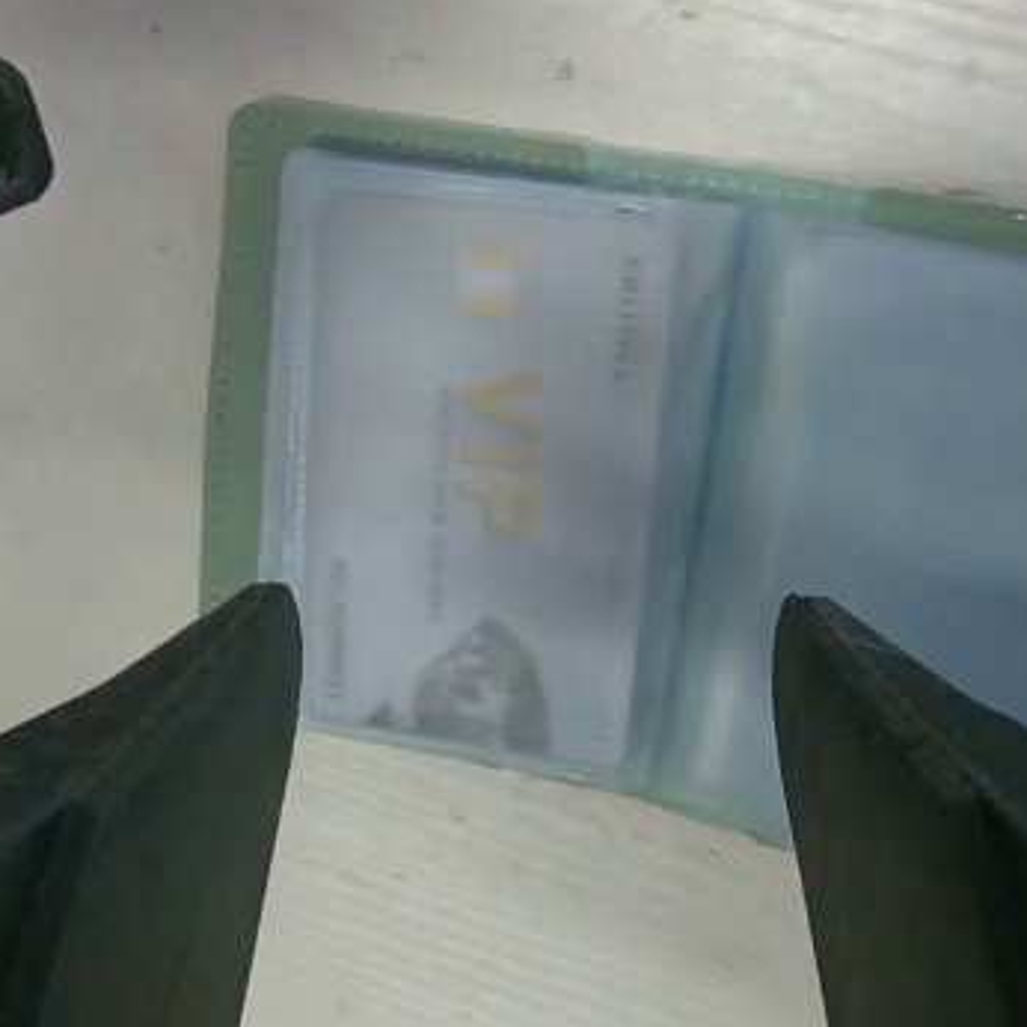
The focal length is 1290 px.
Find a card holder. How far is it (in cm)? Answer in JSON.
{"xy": [633, 393], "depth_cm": 19.6}
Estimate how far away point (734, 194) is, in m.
0.190
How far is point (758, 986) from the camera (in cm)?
22.1
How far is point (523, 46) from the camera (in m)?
0.195
